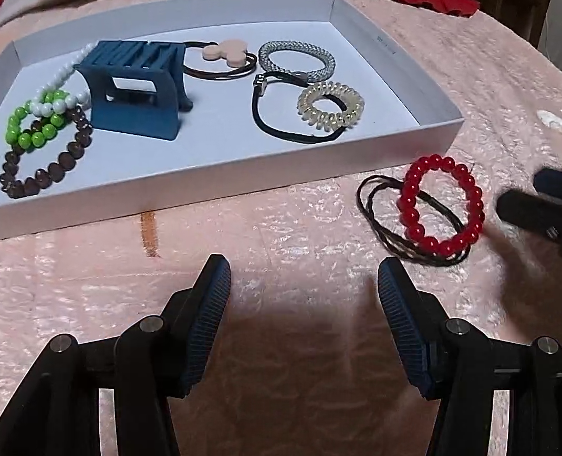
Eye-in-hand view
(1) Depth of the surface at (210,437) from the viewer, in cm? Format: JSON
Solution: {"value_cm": 10.2}
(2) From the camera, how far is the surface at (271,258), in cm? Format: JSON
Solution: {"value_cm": 14.5}
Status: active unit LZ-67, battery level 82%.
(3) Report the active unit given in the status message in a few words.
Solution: LZ-67
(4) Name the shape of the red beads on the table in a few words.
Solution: round, like small balls
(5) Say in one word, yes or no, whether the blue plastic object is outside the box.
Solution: no
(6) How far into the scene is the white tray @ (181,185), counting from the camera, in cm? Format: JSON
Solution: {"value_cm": 14.0}
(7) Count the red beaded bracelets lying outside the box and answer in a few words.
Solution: one bracelet
